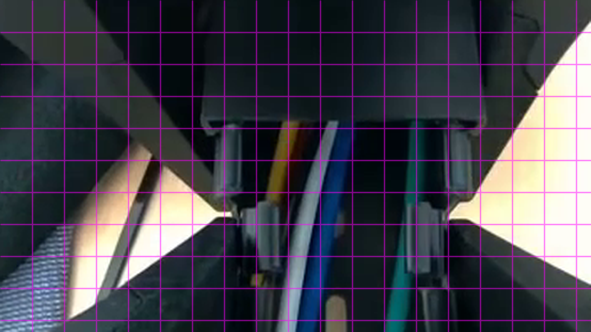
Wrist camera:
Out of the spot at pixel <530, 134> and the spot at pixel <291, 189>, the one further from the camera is the spot at pixel <530, 134>.
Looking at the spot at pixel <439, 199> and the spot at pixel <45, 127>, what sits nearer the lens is the spot at pixel <439, 199>.
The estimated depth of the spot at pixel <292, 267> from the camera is 0.102 m.
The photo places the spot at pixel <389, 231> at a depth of 0.123 m.
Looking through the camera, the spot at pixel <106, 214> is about 0.146 m away.
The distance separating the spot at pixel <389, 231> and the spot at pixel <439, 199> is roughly 0.026 m.
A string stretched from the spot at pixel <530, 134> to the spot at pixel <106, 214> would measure 0.114 m.
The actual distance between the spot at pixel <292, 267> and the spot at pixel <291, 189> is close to 0.017 m.
